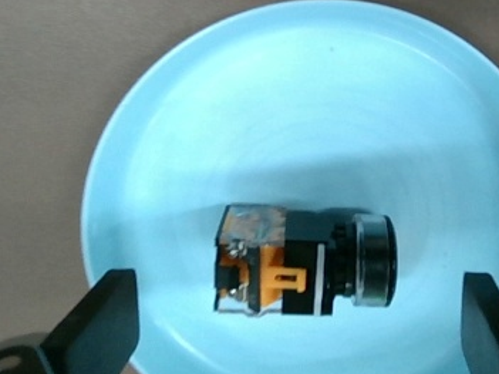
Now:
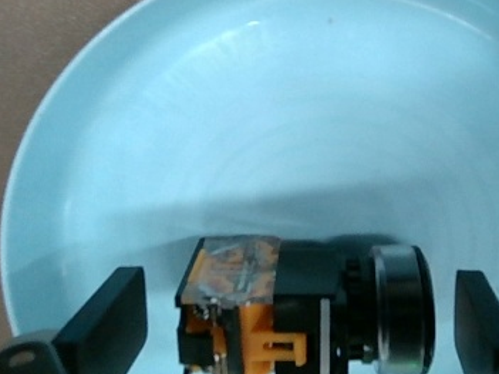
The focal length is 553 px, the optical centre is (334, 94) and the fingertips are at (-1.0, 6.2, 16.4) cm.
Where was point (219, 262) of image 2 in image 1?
[243, 220]
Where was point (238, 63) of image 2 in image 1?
[263, 77]
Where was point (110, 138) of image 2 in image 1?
[165, 129]
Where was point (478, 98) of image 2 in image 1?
[434, 110]
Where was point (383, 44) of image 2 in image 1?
[368, 68]
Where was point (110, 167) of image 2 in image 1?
[163, 149]
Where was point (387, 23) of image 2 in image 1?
[372, 53]
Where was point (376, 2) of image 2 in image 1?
[365, 38]
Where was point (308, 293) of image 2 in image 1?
[309, 240]
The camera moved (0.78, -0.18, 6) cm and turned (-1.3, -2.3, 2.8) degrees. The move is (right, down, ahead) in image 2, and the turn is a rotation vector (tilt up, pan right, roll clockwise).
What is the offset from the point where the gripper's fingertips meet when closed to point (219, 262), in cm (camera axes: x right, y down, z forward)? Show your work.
Match in image 1: (243, 220)
Lens distortion: small
Corrected for the turn = (243, 220) rotated by (1.3, 2.3, -2.8) degrees = (272, 210)
Disparity in x = 272 - 219 = 53 px
Pixels from centre = 272 - 334 = -62 px
Depth = (focal length · move right - pixels from centre · move ahead) / disparity = (553 · 0.78 - (-62) · 6) / 53 = (431.34 - (-372)) / 53 = 803.34 / 53 = 15.2 cm
Right of the camera = (x - centre x) · depth / focal length = (219 - 334) · 15.2 / 553 = -3.2 cm
Down from the camera = (y - centre y) · depth / focal length = (262 - 94) · 15.2 / 553 = 4.6 cm
Offset = (right, down, depth) - fingertips = (-3.2, 4.6, 15.2) - (-1.0, 6.2, 16.4) = (-2.2, -1.6, -1.2) cm
Between the fingers? maybe
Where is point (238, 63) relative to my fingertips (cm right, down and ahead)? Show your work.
Match in image 1: (263, 77)
Lens distortion: small
Corrected for the turn = (263, 77) rotated by (1.3, 2.3, -2.8) degrees = (284, 67)
Disparity in x = 284 - 238 = 46 px
Pixels from centre = 284 - 334 = -50 px
Depth = (focal length · move right - pixels from centre · move ahead) / disparity = (553 · 0.78 - (-50) · 6) / 46 = (431.34 - (-300)) / 46 = 731.34 / 46 = 15.9 cm
Right of the camera = (x - centre x) · depth / focal length = (238 - 334) · 15.9 / 553 = -2.8 cm
Down from the camera = (y - centre y) · depth / focal length = (63 - 94) · 15.9 / 553 = -0.9 cm
Offset = (right, down, depth) - fingertips = (-2.8, -0.9, 15.9) - (-1.0, 6.2, 16.4) = (-1.8, -7.1, -0.5) cm
Between the fingers? no
